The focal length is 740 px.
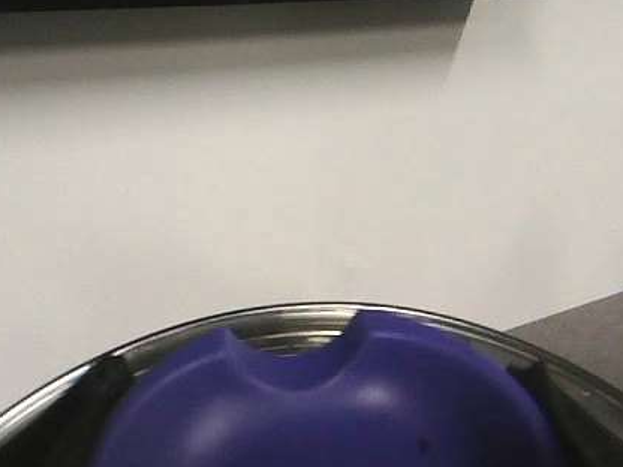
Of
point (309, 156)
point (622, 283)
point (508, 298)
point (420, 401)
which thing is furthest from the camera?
point (622, 283)

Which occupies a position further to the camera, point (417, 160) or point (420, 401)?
point (417, 160)

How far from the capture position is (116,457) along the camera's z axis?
3.90 inches

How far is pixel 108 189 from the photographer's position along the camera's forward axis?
43.9 centimetres

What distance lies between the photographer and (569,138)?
24.46 inches

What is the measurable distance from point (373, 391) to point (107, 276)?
37.1 centimetres

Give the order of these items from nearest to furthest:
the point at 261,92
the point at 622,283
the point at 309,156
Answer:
the point at 261,92 < the point at 309,156 < the point at 622,283

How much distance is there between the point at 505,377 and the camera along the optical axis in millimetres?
110

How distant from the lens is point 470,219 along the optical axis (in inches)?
23.46

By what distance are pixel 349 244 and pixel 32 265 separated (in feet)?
0.719

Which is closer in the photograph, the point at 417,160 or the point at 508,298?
the point at 417,160

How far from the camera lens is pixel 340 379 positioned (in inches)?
4.37

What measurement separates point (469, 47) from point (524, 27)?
0.054 m

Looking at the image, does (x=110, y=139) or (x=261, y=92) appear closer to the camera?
(x=110, y=139)

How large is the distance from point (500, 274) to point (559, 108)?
148mm

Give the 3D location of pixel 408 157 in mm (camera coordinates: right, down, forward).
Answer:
(72, -56, 543)

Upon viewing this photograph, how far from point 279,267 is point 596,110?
12.41 inches

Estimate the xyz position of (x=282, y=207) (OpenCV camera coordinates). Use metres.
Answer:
(-0.020, -0.018, 0.503)

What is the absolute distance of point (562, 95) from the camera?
23.65 inches

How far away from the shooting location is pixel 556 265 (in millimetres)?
669

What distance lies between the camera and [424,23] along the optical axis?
20.18 inches

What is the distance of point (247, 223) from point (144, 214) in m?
0.071

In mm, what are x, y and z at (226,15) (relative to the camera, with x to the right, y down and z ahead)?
(-51, -131, 441)
